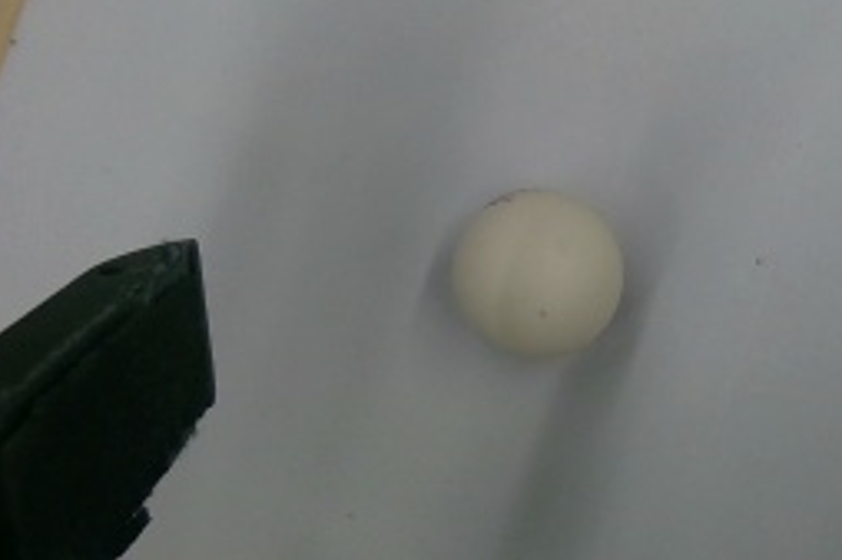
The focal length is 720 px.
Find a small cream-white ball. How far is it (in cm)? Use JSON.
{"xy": [538, 273], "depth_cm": 15.9}
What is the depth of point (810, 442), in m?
0.177
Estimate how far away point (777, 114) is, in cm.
18.6
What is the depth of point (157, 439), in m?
0.077
